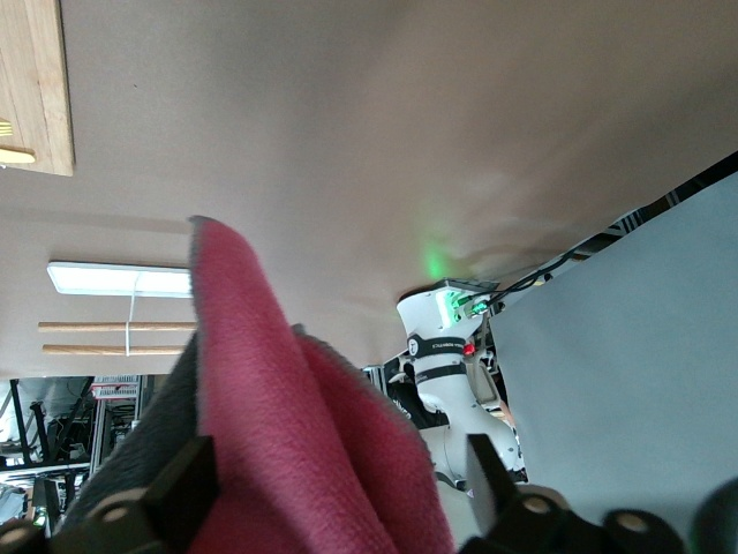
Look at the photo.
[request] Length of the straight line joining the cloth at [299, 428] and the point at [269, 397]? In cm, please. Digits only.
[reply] 1.6
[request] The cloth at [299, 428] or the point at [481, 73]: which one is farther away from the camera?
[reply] point at [481, 73]
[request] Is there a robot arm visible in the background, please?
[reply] Yes, a robot arm is visible in the background.
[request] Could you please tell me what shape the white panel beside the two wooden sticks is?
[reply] The white panel is rectangular.
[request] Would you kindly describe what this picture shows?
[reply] A pink and grey cloth is held up close to the camera between dark gripper fingers, with a white robot arm, a pale tabletop, a white panel and two wooden sticks behind it.
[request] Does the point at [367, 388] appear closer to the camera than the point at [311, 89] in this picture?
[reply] Yes.
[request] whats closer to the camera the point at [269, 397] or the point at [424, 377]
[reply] point at [269, 397]
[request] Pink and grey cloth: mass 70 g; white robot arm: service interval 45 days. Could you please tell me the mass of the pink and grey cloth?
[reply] 70 g
